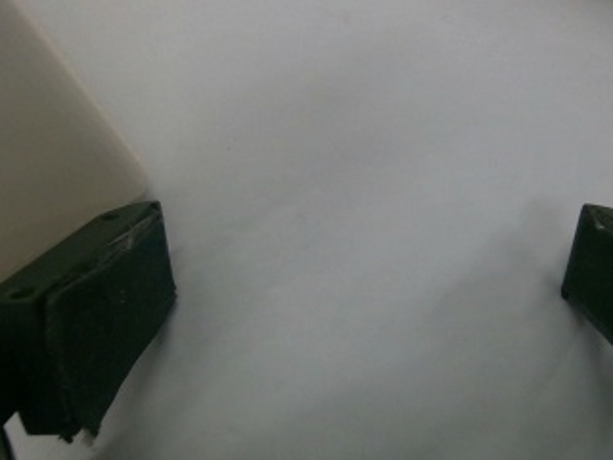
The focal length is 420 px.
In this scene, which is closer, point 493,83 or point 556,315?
point 556,315

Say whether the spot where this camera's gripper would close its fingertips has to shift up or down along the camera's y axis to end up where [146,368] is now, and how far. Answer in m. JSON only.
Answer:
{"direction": "down", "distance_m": 0.020}

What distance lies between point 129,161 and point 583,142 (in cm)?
11.8

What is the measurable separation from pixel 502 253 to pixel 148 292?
81mm

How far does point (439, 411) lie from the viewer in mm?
87

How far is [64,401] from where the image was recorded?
61 millimetres

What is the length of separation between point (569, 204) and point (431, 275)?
4.3cm

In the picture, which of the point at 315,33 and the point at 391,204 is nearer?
the point at 391,204

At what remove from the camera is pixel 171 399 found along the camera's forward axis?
83 millimetres

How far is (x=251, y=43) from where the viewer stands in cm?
12.9

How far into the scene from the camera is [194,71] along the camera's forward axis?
126 millimetres

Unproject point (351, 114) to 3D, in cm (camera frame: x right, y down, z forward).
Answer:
(1.3, -3.3, 11.7)

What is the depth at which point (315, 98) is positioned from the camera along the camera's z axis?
12.0 cm

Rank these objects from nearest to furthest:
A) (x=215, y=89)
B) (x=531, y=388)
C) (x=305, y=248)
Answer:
(x=531, y=388)
(x=305, y=248)
(x=215, y=89)

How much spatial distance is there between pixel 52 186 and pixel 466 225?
0.094m

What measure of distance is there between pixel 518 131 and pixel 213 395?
0.104 m

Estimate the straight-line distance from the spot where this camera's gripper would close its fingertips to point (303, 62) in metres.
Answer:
0.063

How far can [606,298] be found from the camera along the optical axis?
2.89 inches

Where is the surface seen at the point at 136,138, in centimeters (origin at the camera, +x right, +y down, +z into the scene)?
(-4.6, -2.5, 11.7)

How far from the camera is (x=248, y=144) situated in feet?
0.375

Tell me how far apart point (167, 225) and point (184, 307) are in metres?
0.022

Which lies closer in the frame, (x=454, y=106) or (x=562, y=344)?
(x=562, y=344)

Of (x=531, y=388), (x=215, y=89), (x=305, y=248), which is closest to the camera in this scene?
(x=531, y=388)

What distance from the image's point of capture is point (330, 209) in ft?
0.346

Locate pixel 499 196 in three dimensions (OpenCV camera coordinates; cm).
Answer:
(5.0, -0.9, 10.5)

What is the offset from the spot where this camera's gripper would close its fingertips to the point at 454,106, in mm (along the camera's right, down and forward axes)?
(24, -43, 5)

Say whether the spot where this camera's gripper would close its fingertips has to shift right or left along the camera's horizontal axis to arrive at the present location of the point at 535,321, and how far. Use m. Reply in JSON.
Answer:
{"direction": "right", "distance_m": 0.029}
